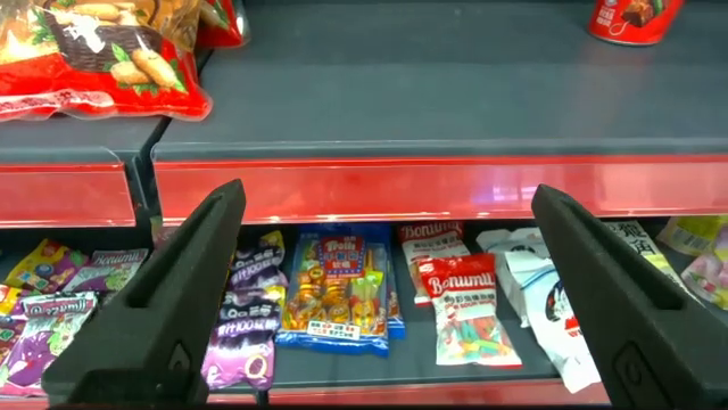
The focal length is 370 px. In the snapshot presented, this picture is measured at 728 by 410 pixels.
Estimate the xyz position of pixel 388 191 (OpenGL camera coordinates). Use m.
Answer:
(0.015, 0.012, -0.227)

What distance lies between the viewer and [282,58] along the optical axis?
1.044 ft

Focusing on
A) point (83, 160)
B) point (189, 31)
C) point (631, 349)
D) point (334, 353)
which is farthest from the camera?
point (334, 353)

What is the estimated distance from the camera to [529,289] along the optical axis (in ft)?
1.74

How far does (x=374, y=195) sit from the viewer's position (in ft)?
0.75

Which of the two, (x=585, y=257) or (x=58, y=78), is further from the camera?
(x=58, y=78)

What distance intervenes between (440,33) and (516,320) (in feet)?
1.35

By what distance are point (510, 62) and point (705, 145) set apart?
0.488 feet

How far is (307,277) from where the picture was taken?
56.0cm

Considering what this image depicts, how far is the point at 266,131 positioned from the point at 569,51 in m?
0.28

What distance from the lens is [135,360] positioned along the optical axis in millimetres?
65

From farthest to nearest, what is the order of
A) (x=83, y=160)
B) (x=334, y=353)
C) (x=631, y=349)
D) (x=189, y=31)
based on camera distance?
(x=334, y=353) → (x=189, y=31) → (x=83, y=160) → (x=631, y=349)

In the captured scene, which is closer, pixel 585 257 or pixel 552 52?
pixel 585 257

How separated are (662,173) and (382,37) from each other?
0.825 feet

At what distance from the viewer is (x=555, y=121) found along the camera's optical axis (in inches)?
9.73

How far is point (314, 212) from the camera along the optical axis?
23.0cm

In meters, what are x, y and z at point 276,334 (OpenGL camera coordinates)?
(-0.117, -0.165, -0.508)

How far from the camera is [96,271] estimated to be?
1.947 ft

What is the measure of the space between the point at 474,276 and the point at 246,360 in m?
0.35

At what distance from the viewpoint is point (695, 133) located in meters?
0.24

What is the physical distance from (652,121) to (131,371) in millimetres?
310

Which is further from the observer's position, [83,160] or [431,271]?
[431,271]

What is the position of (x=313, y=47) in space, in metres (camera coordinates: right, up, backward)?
(-0.045, 0.149, -0.336)
